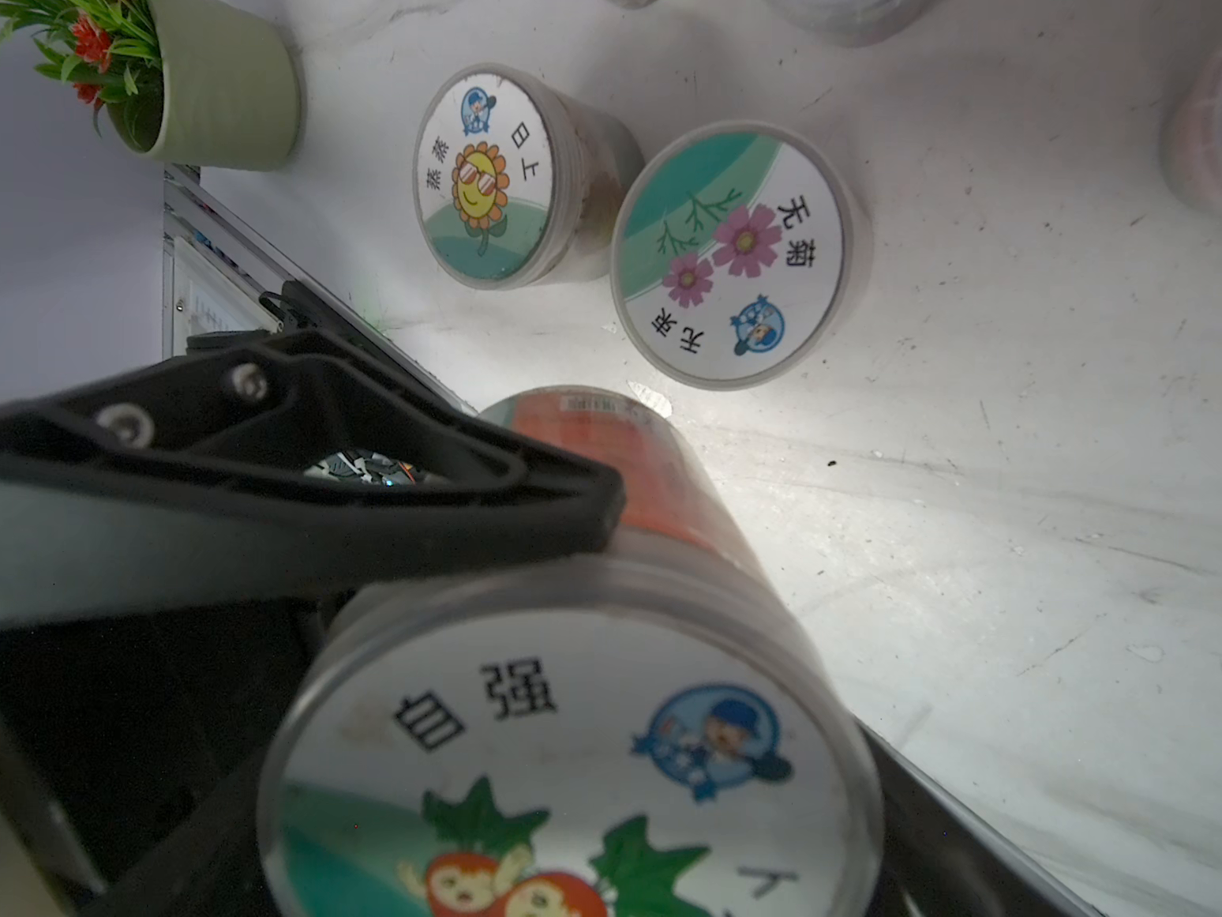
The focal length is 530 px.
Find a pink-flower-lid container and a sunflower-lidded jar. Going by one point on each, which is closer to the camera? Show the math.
Pink-flower-lid container: pixel (740, 247), depth ≈ 17.7 cm
Sunflower-lidded jar: pixel (524, 168), depth ≈ 21.4 cm
Comparison: 17.7 < 21.4
Answer: pink-flower-lid container
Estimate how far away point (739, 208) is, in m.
0.175
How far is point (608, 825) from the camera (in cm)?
6.3
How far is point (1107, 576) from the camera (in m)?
0.214
